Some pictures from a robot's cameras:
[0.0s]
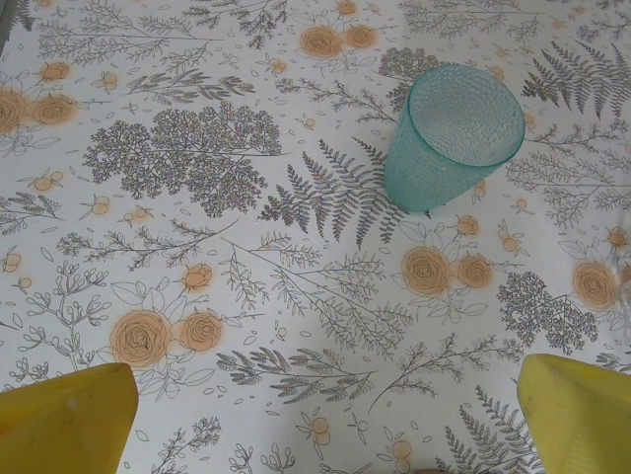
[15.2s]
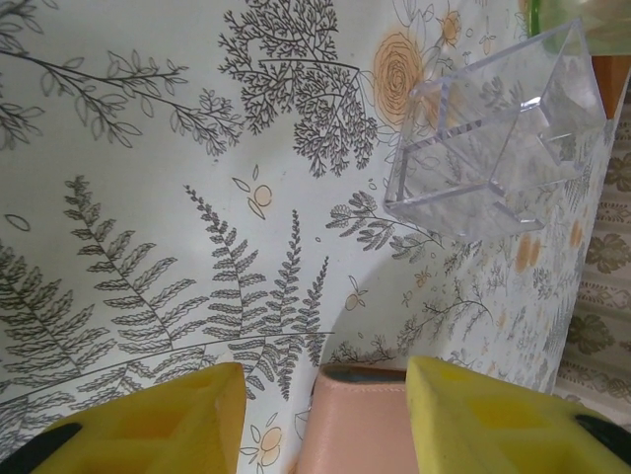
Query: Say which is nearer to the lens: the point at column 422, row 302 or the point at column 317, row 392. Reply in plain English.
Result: Pretty sure it's the point at column 317, row 392.
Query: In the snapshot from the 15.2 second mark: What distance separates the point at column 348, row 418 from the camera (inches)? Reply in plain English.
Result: Roughly 6.4 inches.
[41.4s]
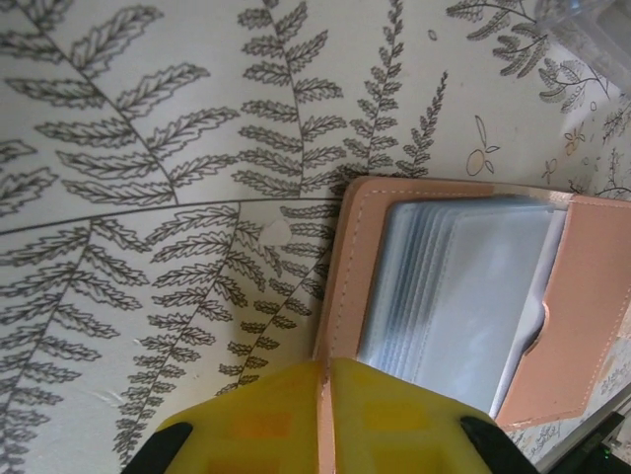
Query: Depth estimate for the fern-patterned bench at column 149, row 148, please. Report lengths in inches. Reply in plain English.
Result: The fern-patterned bench at column 149, row 148 sits about 2.3 inches away.
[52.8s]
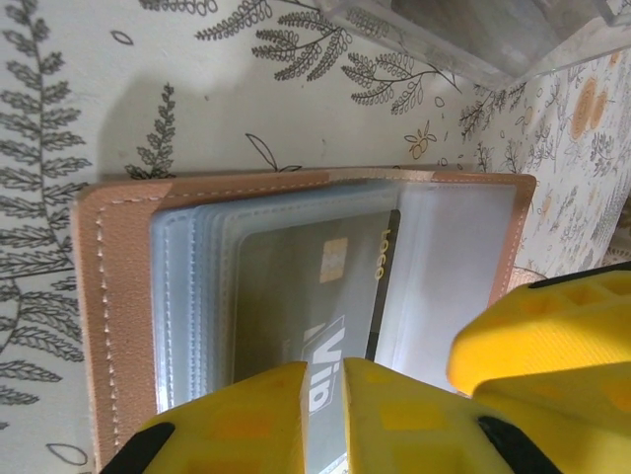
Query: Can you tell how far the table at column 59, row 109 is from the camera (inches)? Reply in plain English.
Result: Approximately 2.3 inches.
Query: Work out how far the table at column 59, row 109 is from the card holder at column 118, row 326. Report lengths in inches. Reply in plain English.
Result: Somewhere around 1.5 inches.
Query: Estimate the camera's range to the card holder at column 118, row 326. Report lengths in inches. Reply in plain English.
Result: Close to 2.8 inches.
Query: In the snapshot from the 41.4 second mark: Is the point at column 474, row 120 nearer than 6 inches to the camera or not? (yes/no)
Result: Yes
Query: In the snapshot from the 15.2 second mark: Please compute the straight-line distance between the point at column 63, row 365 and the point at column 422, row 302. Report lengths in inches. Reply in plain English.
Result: I get 7.3 inches.
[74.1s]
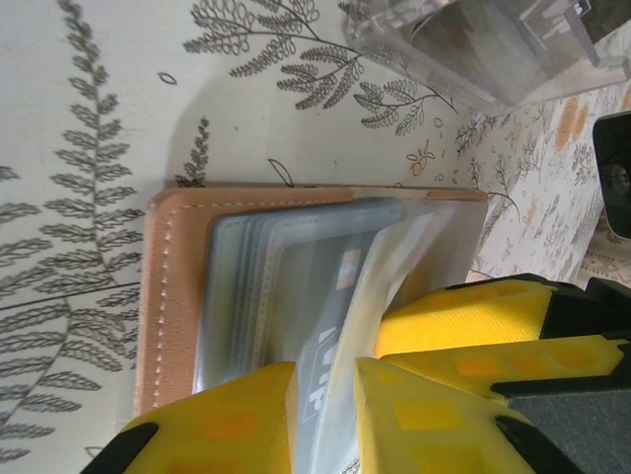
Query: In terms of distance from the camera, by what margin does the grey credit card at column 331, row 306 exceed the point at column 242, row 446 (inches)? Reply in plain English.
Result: That's about 2.2 inches.
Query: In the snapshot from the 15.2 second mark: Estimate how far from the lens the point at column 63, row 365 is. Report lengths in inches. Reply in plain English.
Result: The point at column 63, row 365 sits about 3.8 inches away.
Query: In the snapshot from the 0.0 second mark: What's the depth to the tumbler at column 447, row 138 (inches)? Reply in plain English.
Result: The tumbler at column 447, row 138 sits about 11.3 inches away.
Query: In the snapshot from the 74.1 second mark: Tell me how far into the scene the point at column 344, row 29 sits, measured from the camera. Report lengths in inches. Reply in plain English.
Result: The camera is 3.7 inches from the point at column 344, row 29.
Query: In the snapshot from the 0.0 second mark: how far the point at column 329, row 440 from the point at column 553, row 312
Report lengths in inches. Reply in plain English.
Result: approx 8.0 inches
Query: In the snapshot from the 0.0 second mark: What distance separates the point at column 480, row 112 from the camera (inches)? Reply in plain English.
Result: The point at column 480, row 112 sits about 10.4 inches away.
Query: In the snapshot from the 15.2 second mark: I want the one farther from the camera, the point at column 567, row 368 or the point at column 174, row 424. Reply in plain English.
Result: the point at column 567, row 368
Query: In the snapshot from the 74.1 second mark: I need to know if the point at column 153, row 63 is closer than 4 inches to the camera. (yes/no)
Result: Yes
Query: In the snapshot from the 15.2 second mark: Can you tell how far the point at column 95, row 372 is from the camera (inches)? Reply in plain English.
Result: Depth: 4.0 inches.
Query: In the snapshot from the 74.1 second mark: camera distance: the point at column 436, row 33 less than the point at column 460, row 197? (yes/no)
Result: Yes
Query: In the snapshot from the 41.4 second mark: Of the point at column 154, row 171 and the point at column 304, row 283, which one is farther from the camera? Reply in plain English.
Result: Probably the point at column 304, row 283.
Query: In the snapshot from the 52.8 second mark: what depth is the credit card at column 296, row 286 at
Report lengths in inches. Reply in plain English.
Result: It's roughly 3.5 inches from the lens.
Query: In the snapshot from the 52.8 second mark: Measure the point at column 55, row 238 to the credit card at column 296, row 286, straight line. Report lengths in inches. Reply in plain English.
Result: It comes to 1.9 inches.
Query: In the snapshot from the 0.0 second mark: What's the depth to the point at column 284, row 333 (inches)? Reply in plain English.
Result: The camera is 10.9 inches from the point at column 284, row 333.
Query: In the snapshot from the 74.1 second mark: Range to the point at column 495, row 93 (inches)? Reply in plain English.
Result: The depth is 5.6 inches.
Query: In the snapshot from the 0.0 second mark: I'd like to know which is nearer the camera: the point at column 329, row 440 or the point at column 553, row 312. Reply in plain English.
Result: The point at column 329, row 440 is closer.
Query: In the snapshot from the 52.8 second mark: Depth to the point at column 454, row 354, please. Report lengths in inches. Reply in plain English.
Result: It's 4.2 inches away.
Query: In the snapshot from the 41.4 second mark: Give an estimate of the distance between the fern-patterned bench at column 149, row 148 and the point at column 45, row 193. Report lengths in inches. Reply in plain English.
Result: Looks like 0.6 inches.
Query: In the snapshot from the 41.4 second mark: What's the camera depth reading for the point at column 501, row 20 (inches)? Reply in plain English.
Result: It's about 3.9 inches away.
